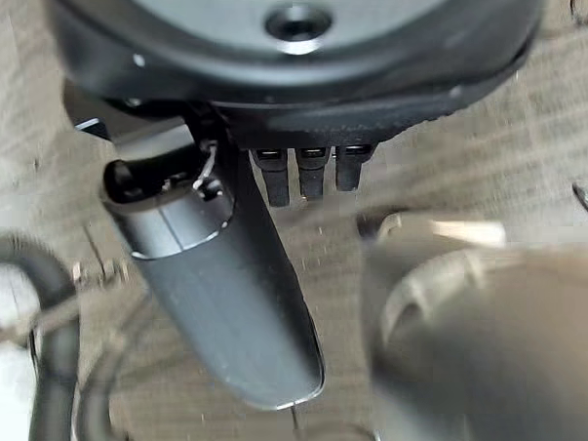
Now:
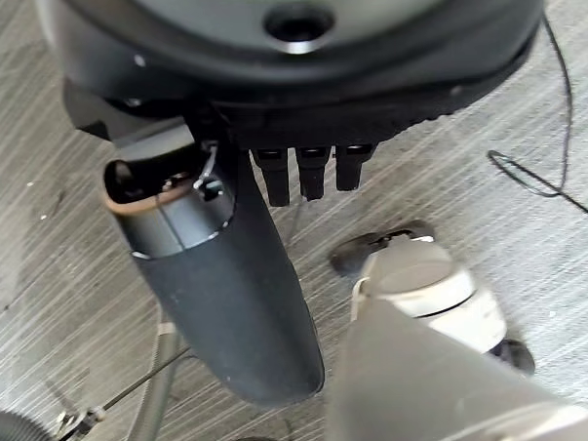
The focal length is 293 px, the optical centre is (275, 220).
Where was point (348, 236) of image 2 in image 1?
[373, 204]
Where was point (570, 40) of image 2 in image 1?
out of view
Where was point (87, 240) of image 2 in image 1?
hidden
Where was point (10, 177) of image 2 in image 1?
hidden
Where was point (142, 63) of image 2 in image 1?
on the gripper
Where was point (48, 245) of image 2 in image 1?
hidden
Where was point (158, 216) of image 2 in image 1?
moved
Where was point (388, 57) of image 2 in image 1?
on the gripper
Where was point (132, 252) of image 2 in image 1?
on the gripper
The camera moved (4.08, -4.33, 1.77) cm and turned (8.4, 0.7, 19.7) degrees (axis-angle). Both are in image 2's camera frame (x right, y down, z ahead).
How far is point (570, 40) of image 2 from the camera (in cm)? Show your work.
Match in image 1: out of view, so can't triangulate
Depth ≈ 49.1 cm
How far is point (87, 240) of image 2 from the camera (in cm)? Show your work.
Match in image 1: hidden, so can't triangulate
Depth ≈ 87.6 cm
